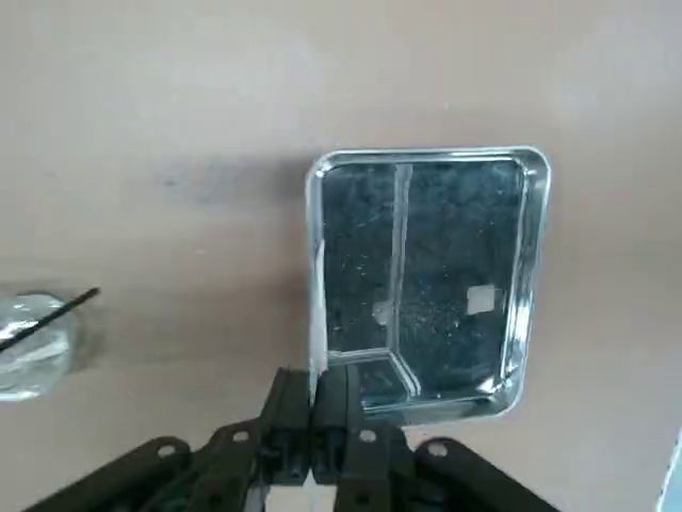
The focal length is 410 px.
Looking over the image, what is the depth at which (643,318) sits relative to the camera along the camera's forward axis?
16.85 inches

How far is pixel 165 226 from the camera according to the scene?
12.84 inches

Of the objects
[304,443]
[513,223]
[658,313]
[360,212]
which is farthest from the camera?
[658,313]

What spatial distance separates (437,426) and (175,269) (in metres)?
0.303

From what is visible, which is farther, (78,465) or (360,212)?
(78,465)

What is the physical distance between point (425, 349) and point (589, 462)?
10.77 inches

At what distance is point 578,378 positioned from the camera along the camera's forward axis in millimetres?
439

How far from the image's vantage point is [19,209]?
1.004 ft

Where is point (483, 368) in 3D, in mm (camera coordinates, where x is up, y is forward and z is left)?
(-109, 415, -140)

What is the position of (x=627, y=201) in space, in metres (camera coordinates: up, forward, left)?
(0.056, 0.382, -0.265)

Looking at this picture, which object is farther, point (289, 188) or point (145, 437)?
point (145, 437)

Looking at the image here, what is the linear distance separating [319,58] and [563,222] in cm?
26.0

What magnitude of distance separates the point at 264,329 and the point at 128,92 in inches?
8.39

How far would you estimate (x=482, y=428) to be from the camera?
44.0 cm

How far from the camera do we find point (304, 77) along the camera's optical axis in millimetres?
309

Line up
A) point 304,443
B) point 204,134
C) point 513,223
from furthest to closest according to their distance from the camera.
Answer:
1. point 513,223
2. point 204,134
3. point 304,443

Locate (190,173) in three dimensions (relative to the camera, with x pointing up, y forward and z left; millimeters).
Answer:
(67, 317, 119)

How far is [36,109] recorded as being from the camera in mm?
288

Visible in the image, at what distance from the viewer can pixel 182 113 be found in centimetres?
30.3

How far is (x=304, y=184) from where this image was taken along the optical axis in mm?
333

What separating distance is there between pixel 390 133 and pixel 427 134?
1.23 inches

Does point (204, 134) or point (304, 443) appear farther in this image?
point (204, 134)

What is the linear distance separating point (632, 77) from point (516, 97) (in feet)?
0.346
